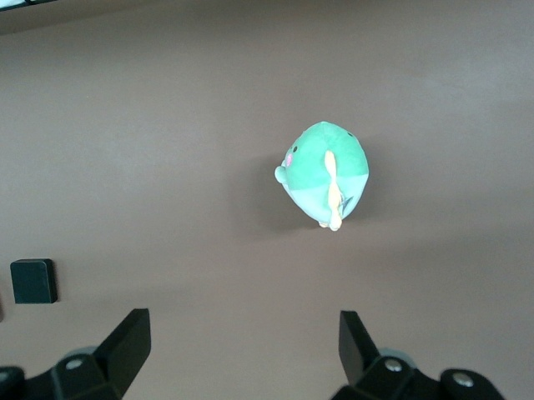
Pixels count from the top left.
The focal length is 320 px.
What depth does the camera see the plush toy at?

Relative to the camera, the plush toy sits at a depth of 37.2 cm.

Looking at the plush toy, how wide is it?

A grasp on the plush toy requires a jaw opening of about 10.5 cm.

